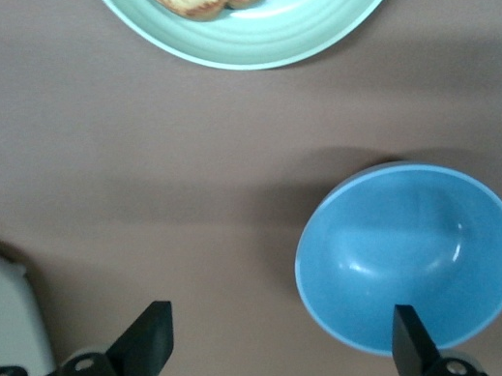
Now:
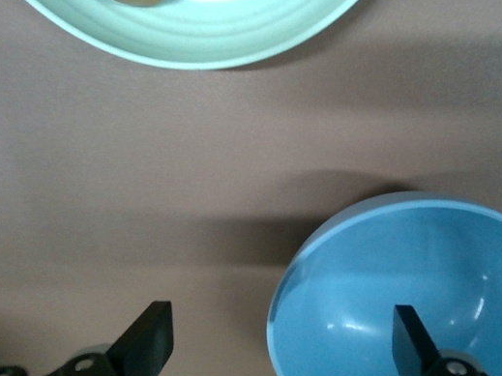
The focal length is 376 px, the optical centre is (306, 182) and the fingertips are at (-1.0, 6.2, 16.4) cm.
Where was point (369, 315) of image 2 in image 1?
[372, 262]
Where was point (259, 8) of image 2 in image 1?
[290, 22]
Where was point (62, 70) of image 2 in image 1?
[136, 68]
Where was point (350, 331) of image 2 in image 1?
[357, 272]
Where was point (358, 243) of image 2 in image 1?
[363, 203]
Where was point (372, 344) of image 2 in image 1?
[374, 284]
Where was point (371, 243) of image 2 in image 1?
[373, 203]
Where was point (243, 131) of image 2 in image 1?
[274, 116]
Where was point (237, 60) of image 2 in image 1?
[273, 63]
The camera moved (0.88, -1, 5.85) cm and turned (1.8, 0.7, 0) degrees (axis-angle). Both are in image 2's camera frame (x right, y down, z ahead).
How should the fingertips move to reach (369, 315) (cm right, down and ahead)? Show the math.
Match in image 1: (372, 262)
Lens distortion: small
With the camera's turn undone = (372, 262) rotated by (-1.8, -0.7, 0) degrees = (368, 274)
Parallax in y = 274 - 315 = -41 px
Pixels from centre = 274 - 182 = 92 px
Depth = (focal length * move down - pixels from centre * move ahead) / parallax = (376 * (-1) - 92 * 5.85) / (-41) = (-376 - 538.2) / (-41) = -914.2 / (-41) = 22.3 cm
Right of the camera = (x - centre x) * depth / focal length = (369 - 306) * 22.3 / 376 = 3.7 cm
Down from the camera = (y - centre y) * depth / focal length = (315 - 182) * 22.3 / 376 = 7.9 cm
Offset = (right, down, depth) - fingertips = (3.7, 7.9, 22.3) - (-1.0, 6.2, 16.4) = (4.7, 1.7, 5.9) cm
Between the fingers? no
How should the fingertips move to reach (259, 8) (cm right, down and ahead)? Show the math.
Match in image 1: (290, 22)
Lens distortion: small
With the camera's turn undone = (290, 22) rotated by (-1.8, -0.7, 0) degrees = (286, 36)
Parallax in y = 36 - 8 = 28 px
Pixels from centre = 36 - 182 = -146 px
Depth = (focal length * move down - pixels from centre * move ahead) / parallax = (376 * (-1) - (-146) * 5.85) / 28 = (-376 - (-854.1)) / 28 = 478.1 / 28 = 17.1 cm
Right of the camera = (x - centre x) * depth / focal length = (259 - 306) * 17.1 / 376 = -2.1 cm
Down from the camera = (y - centre y) * depth / focal length = (8 - 182) * 17.1 / 376 = -7.9 cm
Offset = (right, down, depth) - fingertips = (-2.1, -7.9, 17.1) - (-1.0, 6.2, 16.4) = (-1.1, -14.1, 0.7) cm
Between the fingers? no
